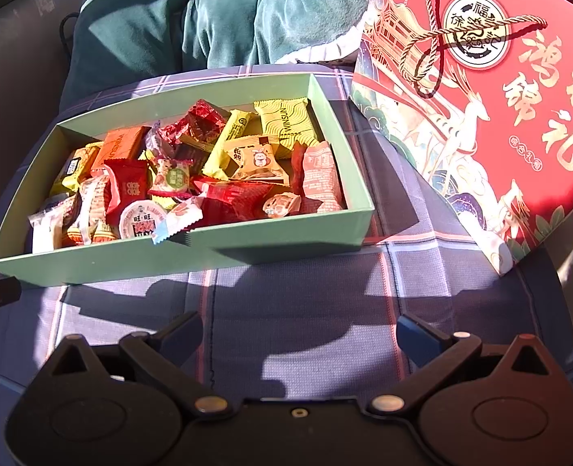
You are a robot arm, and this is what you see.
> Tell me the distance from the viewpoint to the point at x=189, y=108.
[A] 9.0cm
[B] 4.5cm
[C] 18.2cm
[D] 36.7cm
[D]
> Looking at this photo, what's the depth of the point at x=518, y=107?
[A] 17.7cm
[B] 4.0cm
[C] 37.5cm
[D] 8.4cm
[A]
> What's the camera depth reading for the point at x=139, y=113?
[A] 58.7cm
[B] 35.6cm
[B]
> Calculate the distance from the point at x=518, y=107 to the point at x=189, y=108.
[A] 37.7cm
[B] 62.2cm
[A]
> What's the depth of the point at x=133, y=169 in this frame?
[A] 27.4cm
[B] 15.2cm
[A]
